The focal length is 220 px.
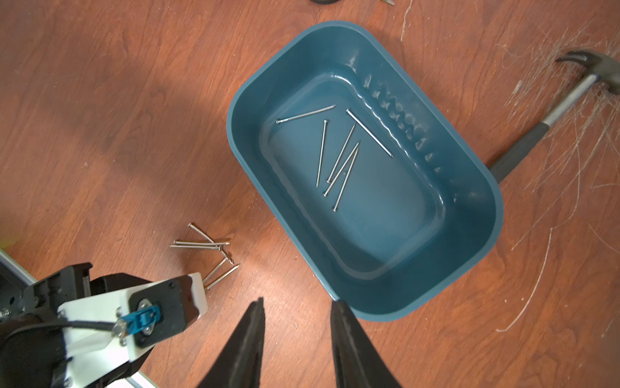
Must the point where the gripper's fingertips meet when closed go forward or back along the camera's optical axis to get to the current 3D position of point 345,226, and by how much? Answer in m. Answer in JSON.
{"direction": "forward", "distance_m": 0.149}

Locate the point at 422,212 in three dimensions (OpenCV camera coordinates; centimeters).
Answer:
(13.0, 2.0, 23.5)

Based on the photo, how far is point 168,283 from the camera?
14.8 centimetres

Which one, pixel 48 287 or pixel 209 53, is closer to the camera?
pixel 48 287

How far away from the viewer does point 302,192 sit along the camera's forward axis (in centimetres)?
25.3

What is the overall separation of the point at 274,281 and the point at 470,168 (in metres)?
0.222

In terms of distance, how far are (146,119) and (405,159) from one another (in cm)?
32.8

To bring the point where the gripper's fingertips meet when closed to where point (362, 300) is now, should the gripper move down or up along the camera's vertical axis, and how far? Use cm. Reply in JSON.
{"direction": "down", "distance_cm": 4.1}

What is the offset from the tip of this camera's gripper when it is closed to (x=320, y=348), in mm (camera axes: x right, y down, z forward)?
(20, 113, 149)

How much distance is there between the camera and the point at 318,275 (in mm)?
186

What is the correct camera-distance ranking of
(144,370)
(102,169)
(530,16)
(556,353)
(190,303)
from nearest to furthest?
(190,303) < (556,353) < (530,16) < (144,370) < (102,169)

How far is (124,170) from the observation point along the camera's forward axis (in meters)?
0.288

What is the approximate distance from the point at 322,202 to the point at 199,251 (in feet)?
0.531

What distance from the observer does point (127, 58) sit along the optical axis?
0.968 ft

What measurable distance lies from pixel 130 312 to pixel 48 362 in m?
0.057

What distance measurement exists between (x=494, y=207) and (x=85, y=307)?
0.301 metres

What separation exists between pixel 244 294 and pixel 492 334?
0.268 metres

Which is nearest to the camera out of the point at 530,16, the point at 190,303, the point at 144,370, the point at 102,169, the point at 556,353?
the point at 190,303

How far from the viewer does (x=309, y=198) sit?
25.1 cm

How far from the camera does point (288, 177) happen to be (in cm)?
25.6

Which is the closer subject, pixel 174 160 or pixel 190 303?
pixel 190 303

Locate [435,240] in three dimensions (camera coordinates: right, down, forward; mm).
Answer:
(138, 46, 225)

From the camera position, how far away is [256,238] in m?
0.261

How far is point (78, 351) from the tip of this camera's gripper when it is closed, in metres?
0.157

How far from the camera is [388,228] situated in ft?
0.782

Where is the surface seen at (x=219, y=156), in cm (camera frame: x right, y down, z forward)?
(-10.4, -4.2, 27.3)

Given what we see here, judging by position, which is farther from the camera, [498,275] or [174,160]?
[174,160]
